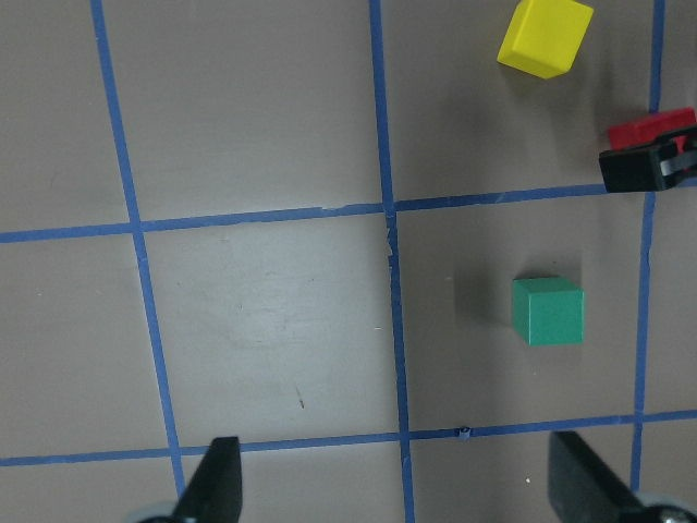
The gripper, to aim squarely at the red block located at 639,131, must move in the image up.
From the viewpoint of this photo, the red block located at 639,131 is 408mm away.
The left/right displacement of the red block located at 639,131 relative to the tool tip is 219mm right.
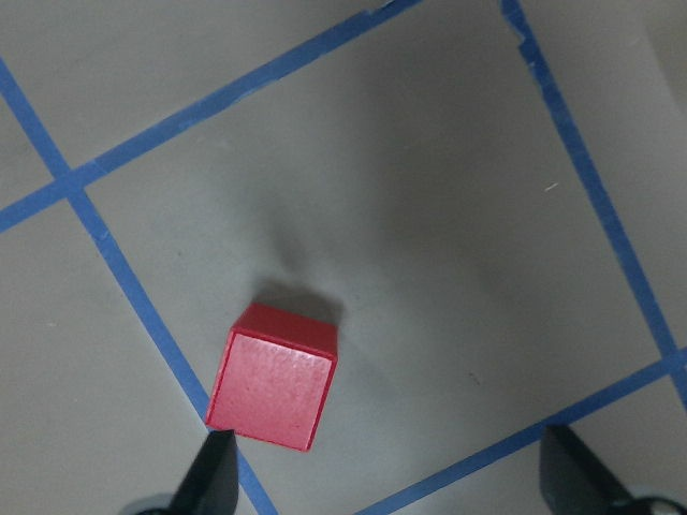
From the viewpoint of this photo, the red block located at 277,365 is 220mm away.
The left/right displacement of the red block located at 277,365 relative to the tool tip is 43mm left.
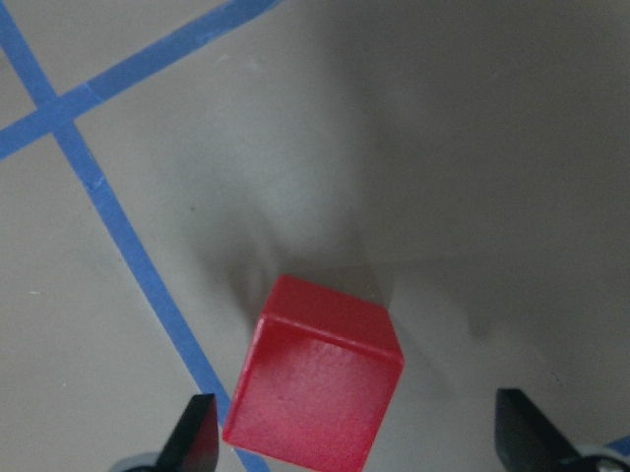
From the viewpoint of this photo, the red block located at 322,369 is 147mm away.
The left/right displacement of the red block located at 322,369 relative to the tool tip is 11mm left.
